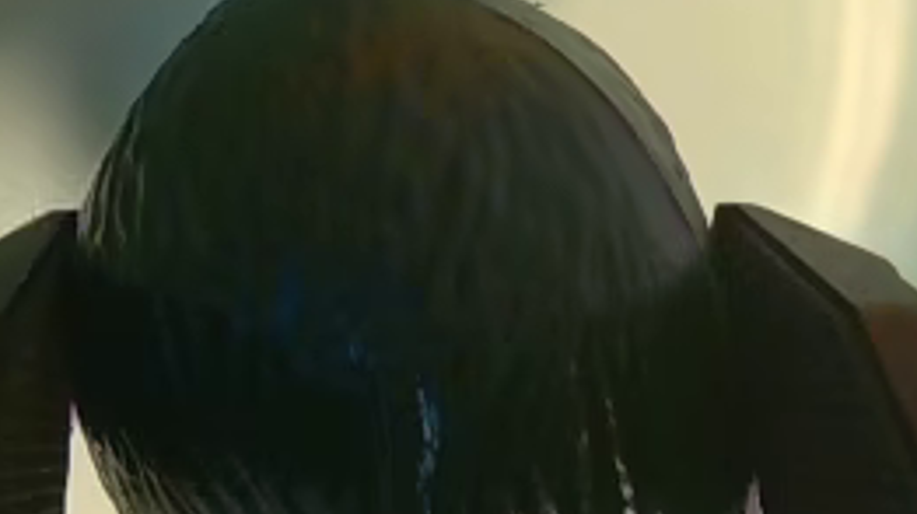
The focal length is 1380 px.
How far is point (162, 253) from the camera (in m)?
0.10
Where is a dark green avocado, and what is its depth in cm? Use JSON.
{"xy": [393, 298], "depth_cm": 9.8}
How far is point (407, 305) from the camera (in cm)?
9.8
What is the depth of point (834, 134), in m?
0.20
